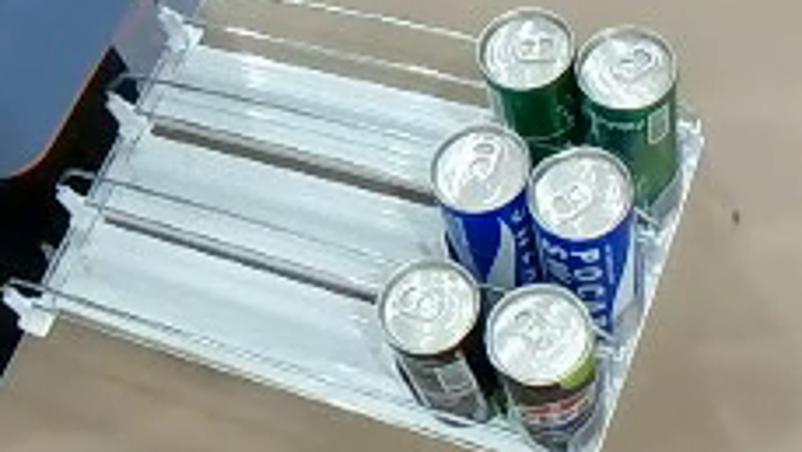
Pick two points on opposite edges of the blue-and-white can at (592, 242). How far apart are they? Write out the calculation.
True size ~ 4.7 cm
Edge pixels: (540, 246), (634, 239)
Size in pixels = sqrt((634 - 540)**2 + (246 - 239)**2) = 94 px
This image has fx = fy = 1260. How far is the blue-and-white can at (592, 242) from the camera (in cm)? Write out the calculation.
Distance = focal length * true size / size in pixels = 1260 * 4.7 / 94 = 63.0 cm
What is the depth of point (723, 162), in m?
0.75
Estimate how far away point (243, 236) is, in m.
0.79
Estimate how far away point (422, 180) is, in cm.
78.1
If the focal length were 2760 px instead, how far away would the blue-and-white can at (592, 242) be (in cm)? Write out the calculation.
Distance = focal length * true size / size in pixels = 2760 * 4.7 / 94 = 138.0 cm
